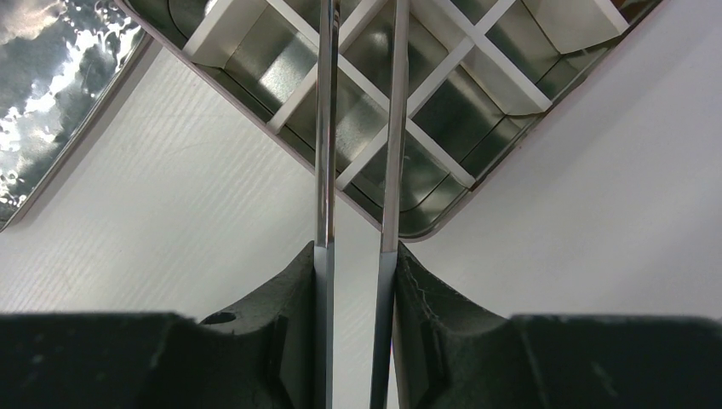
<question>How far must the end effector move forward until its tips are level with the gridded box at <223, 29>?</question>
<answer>8.5cm more.</answer>
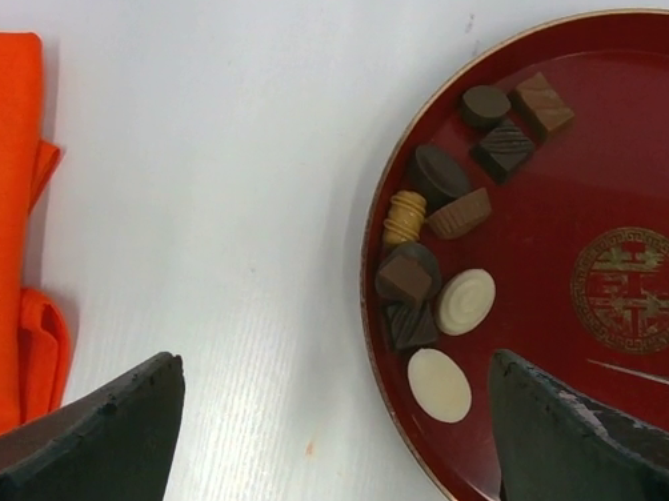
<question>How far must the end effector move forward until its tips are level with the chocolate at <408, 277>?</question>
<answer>10.9cm more.</answer>
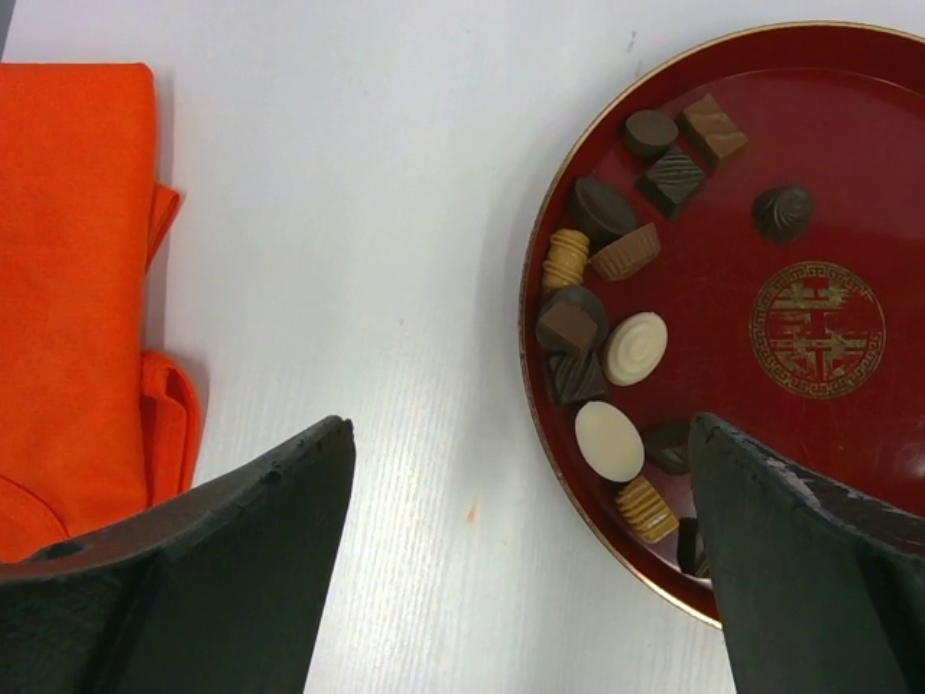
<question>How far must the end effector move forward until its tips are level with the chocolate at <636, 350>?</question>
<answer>11.1cm more.</answer>
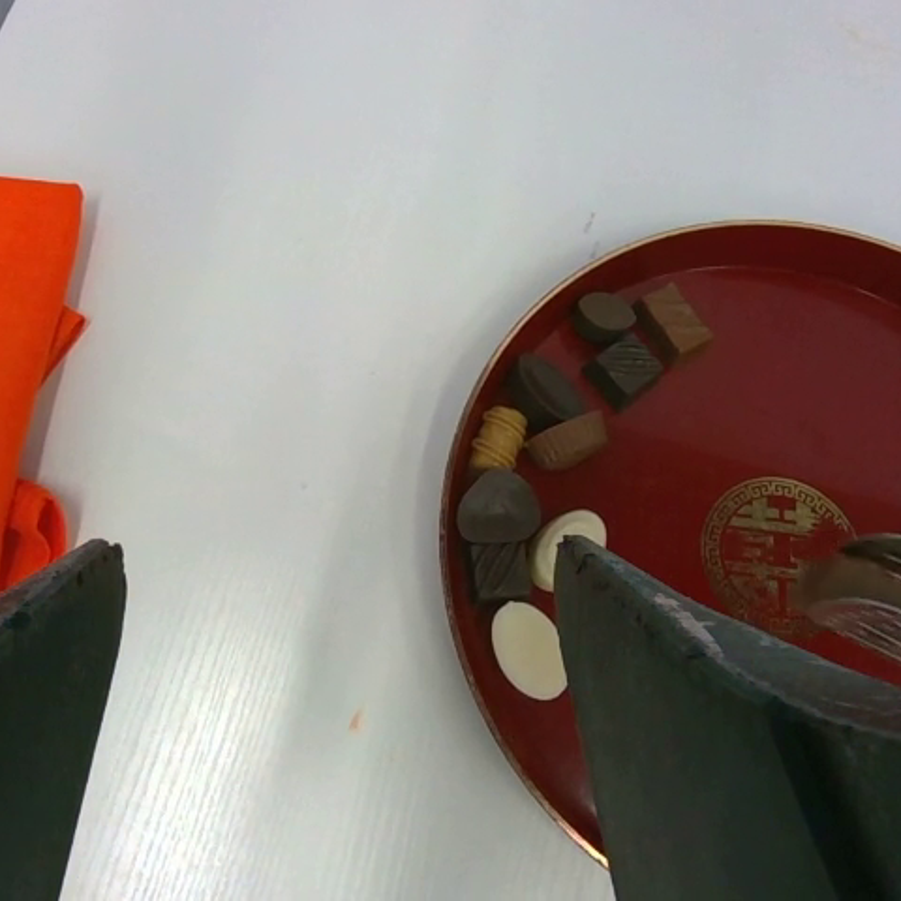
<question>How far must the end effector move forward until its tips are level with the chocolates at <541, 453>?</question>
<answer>14.0cm more.</answer>
